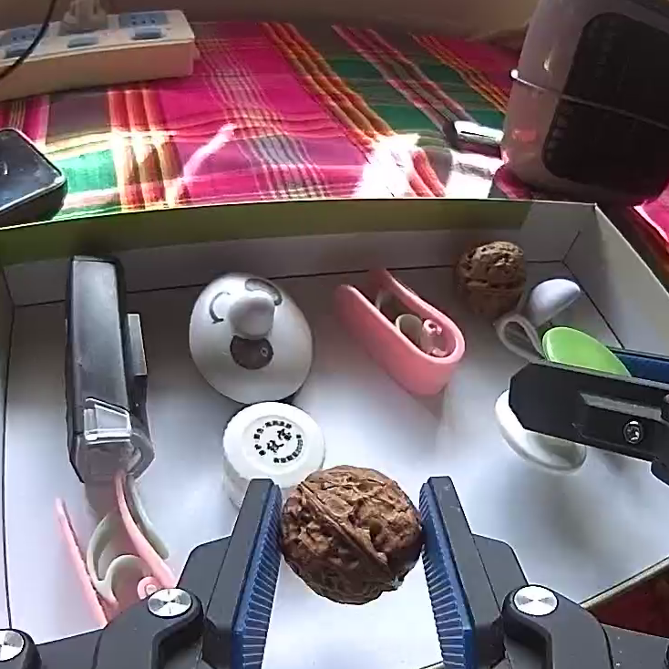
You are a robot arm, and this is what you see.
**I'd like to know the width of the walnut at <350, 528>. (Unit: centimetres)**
2.7 centimetres

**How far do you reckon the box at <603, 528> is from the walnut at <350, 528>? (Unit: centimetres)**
10.6 centimetres

